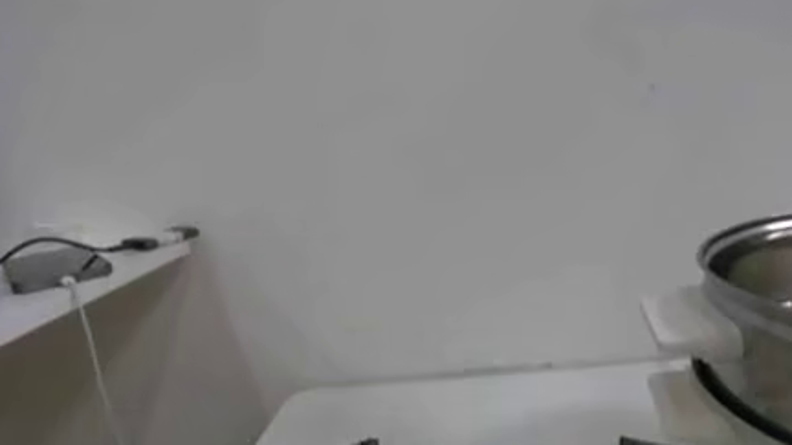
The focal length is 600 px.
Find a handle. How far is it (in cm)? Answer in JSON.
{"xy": [693, 334], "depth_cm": 33.6}
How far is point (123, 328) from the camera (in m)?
0.780
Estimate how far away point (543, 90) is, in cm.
66.5
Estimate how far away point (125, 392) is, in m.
0.809
